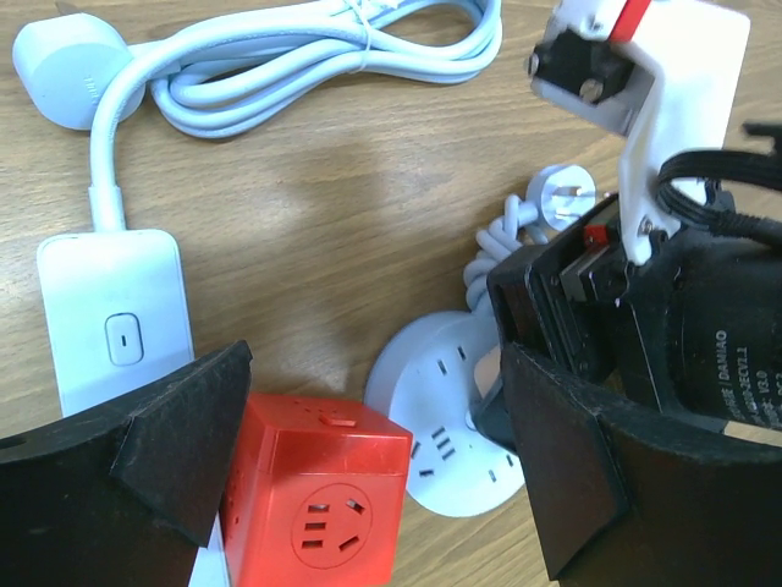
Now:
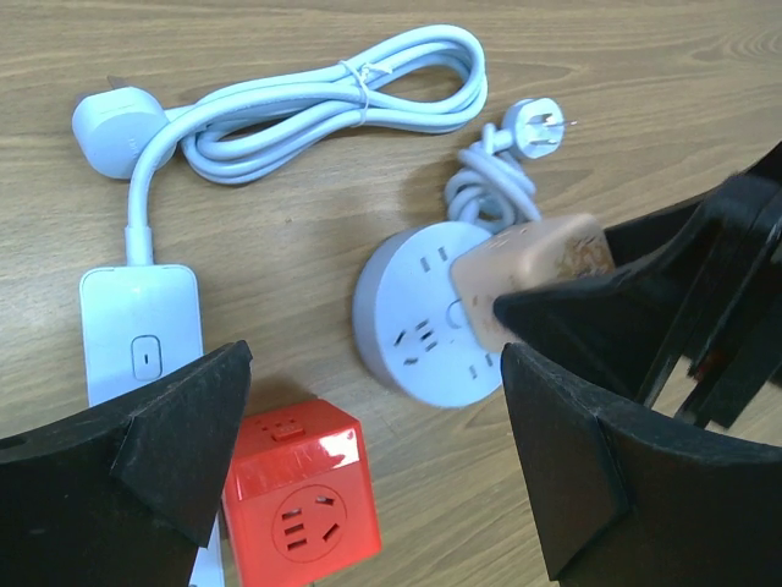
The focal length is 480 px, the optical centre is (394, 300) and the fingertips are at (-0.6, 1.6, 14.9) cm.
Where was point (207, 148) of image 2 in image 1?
[181, 93]
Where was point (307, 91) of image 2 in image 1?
[299, 25]
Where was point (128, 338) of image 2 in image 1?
[101, 316]
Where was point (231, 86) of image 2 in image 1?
[209, 20]
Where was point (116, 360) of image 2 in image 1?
[88, 342]
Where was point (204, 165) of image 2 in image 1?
[179, 114]
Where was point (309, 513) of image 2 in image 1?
[335, 514]
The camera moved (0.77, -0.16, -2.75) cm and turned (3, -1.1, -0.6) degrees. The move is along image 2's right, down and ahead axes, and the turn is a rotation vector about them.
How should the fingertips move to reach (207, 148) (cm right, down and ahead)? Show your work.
Same point in image 1: (181, 93)
Lens distortion: small
Without the rotation = (181, 93) rotated by (-3, 1.1, 0.6) degrees = (198, 122)
Disparity in y = 122 - 148 = -26 px
Pixels from centre = 122 - 300 = -178 px
Depth = (focal length · move down - pixels from centre · move ahead) / disparity = (480 · (-0.16) - (-178) · (-2.75)) / (-26) = (-76.8 - 489.5) / (-26) = -566.3 / (-26) = 21.8 cm
Right of the camera = (x - centre x) · depth / focal length = (207 - 394) · 21.8 / 480 = -8.5 cm
Down from the camera = (y - centre y) · depth / focal length = (148 - 300) · 21.8 / 480 = -6.9 cm
Offset = (right, down, depth) - fingertips = (-8.5, -6.9, 21.8) - (-0.6, 1.6, 14.9) = (-7.9, -8.5, 6.9) cm
Between the fingers? no
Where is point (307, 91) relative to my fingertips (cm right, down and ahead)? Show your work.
Same point in image 1: (299, 25)
Lens distortion: small
Without the rotation = (299, 25) rotated by (-3, 1.1, 0.6) degrees = (314, 57)
Disparity in y = 57 - 91 = -34 px
Pixels from centre = 57 - 300 = -243 px
Depth = (focal length · move down - pixels from centre · move ahead) / disparity = (480 · (-0.16) - (-243) · (-2.75)) / (-34) = (-76.8 - 668.25) / (-34) = -745.05 / (-34) = 21.9 cm
Right of the camera = (x - centre x) · depth / focal length = (307 - 394) · 21.9 / 480 = -4.0 cm
Down from the camera = (y - centre y) · depth / focal length = (91 - 300) · 21.9 / 480 = -9.5 cm
Offset = (right, down, depth) - fingertips = (-4.0, -9.5, 21.9) - (-0.6, 1.6, 14.9) = (-3.4, -11.1, 7.0) cm
Between the fingers? no
